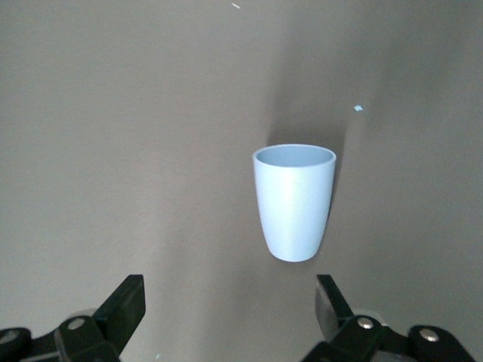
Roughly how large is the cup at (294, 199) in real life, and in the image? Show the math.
True span: about 13.0 cm
Edge pixels: (294, 144), (294, 261)
Span in the image = 261 - 144 = 117 px
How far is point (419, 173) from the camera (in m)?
0.315
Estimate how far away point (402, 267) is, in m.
0.345
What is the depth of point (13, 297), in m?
0.385
